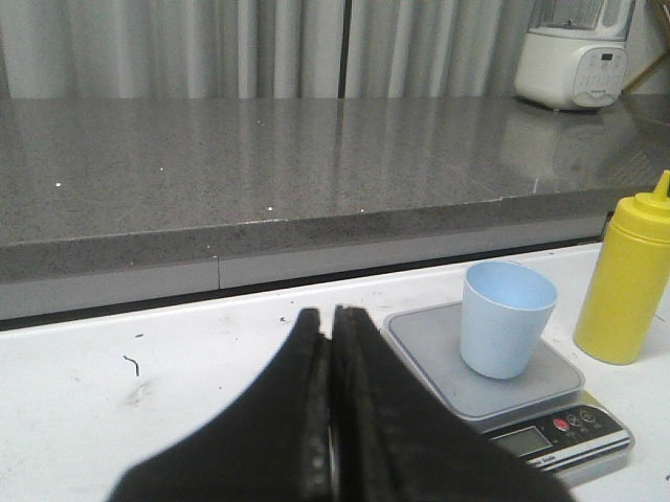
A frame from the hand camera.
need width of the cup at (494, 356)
6.5 cm

